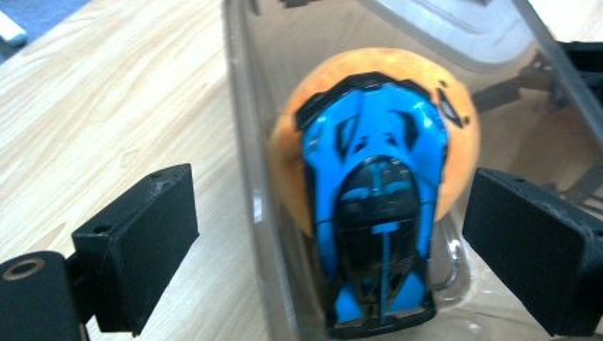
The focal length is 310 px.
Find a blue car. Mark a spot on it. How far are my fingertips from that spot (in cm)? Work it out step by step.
Where the fingertips would meet: pixel (327, 191), depth ~ 11.4 cm
Blue car: pixel (371, 127), depth ~ 13.2 cm
Forward = object depth - fingertip depth = 13.2 - 11.4 = 1.8 cm
Right of the fingertips ~ 2.0 cm
Down from the fingertips ~ -2.6 cm
Straight-line distance = sqrt(forward**2 + right**2 + down**2) = sqrt(1.8**2 + 2.0**2 + (-2.6)**2) = 3.7 cm
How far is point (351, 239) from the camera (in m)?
0.137
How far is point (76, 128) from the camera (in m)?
0.294
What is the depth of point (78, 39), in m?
0.336
